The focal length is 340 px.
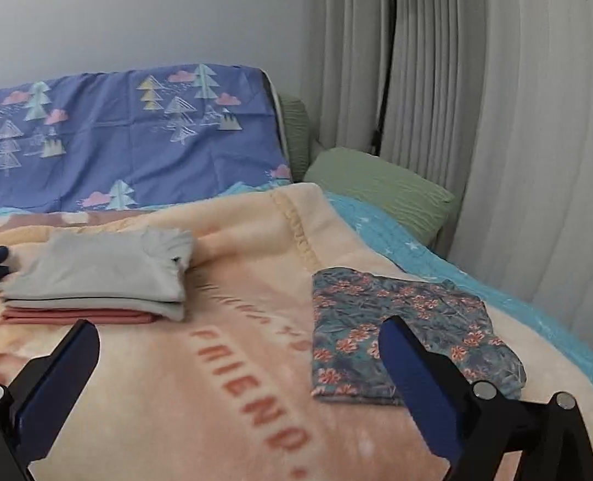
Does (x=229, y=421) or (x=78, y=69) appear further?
(x=78, y=69)

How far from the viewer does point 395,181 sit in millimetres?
881

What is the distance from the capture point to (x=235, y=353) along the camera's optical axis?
30.9 centimetres

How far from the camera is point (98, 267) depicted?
376 millimetres

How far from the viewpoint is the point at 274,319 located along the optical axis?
0.379 m

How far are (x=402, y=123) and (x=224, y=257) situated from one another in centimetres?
74.7

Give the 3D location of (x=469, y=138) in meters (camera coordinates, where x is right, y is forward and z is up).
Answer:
(0.497, 0.834, 0.273)

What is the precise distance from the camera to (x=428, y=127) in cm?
91.8

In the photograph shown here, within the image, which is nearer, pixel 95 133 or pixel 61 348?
pixel 61 348

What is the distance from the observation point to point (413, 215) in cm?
80.1

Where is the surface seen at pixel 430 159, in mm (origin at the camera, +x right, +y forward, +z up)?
(407, 933, 232)

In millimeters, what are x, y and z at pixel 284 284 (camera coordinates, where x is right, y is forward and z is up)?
(-18, 545, -71)

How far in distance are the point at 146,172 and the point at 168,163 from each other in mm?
74

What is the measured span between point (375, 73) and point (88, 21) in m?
1.075

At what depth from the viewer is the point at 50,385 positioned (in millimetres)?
64

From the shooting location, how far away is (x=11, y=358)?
23.7 centimetres

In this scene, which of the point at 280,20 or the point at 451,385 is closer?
the point at 451,385

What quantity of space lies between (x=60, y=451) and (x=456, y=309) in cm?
42.8

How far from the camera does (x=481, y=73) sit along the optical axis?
0.752 meters

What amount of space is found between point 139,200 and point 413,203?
2.472 feet

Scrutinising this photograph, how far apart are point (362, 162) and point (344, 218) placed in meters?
0.323

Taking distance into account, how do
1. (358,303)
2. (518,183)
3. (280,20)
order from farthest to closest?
(280,20), (518,183), (358,303)

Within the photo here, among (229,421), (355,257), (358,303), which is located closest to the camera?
(229,421)
